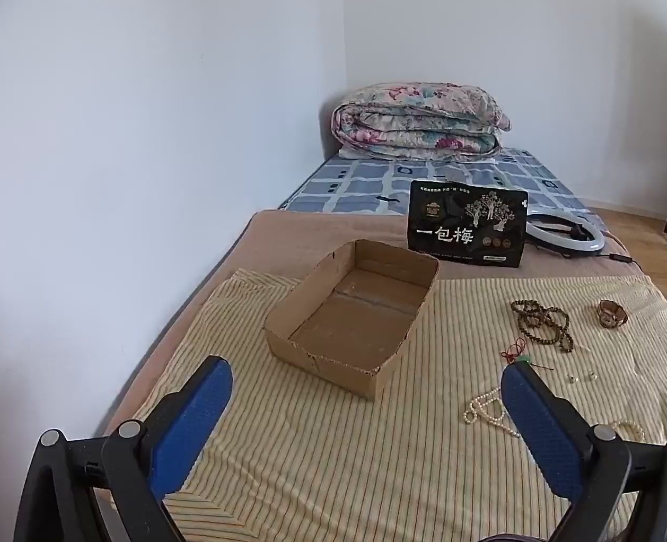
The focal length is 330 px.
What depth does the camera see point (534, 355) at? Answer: Around 397 mm
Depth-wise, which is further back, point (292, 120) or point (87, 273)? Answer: Point (292, 120)
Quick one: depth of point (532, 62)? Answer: Around 1250 mm
